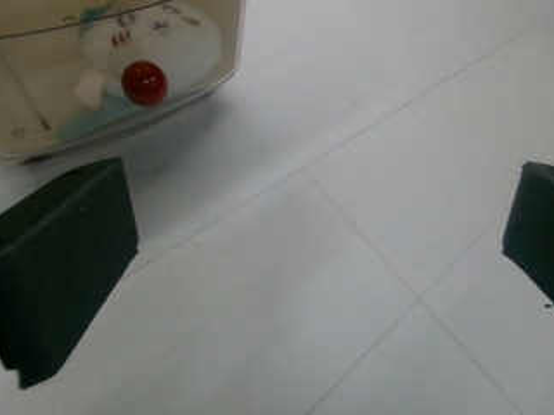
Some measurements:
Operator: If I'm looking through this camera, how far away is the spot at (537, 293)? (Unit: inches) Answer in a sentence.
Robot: From where the picture was taken, the spot at (537, 293) is about 7.8 inches away.
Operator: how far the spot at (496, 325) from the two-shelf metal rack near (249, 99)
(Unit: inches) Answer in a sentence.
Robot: This image doesn't seem to have a two-shelf metal rack in it.
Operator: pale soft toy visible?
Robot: yes
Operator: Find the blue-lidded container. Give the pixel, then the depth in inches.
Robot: I don't see the blue-lidded container anywhere in the frame.
